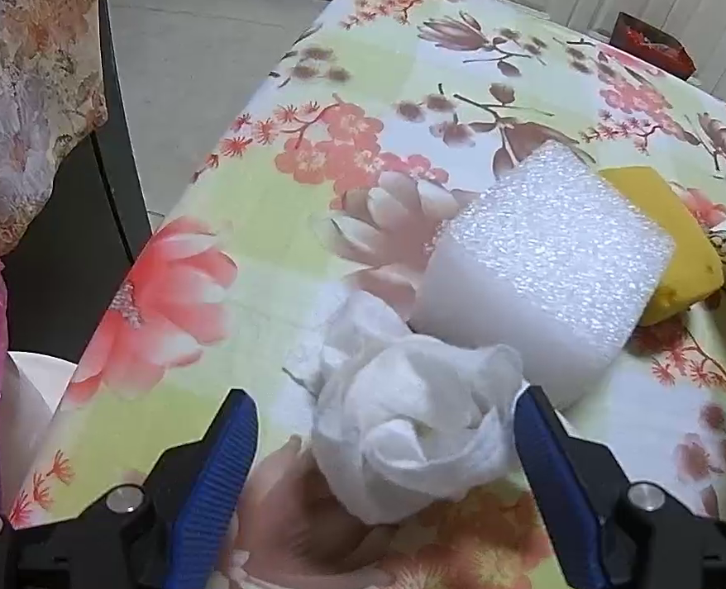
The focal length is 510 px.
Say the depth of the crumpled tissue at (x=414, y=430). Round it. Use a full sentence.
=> The distance from the camera to the crumpled tissue at (x=414, y=430) is 11 cm.
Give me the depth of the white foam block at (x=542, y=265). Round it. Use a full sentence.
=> From the viewpoint of this photo, the white foam block at (x=542, y=265) is 13 cm away.
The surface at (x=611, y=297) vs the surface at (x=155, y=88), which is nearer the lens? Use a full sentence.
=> When the surface at (x=611, y=297) and the surface at (x=155, y=88) are compared by distance to the camera, the closer is the surface at (x=611, y=297).
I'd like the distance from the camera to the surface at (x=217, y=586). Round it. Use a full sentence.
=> From where the picture was taken, the surface at (x=217, y=586) is about 12 cm away.
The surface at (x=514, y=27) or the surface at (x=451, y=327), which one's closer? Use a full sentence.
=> Between the surface at (x=451, y=327) and the surface at (x=514, y=27), the one closer to the camera is the surface at (x=451, y=327).
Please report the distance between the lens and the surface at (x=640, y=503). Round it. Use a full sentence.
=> The depth at the surface at (x=640, y=503) is 7 cm.
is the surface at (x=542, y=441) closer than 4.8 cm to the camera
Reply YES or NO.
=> NO
